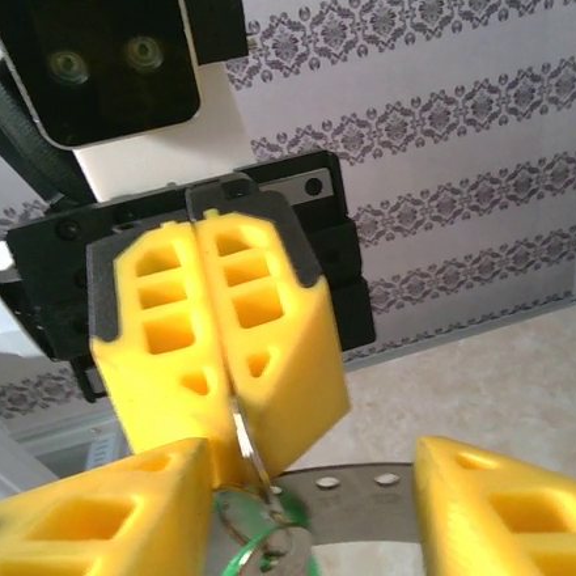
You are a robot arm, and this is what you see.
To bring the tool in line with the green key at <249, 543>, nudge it left.
